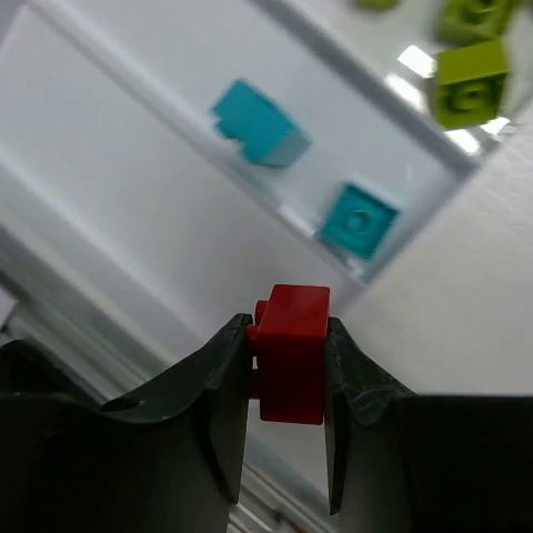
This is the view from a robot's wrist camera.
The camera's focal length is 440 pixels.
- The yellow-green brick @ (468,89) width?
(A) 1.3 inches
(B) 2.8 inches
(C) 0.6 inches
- (A)
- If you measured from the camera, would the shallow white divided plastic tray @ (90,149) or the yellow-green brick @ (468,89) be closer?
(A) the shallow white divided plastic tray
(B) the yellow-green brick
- (B)
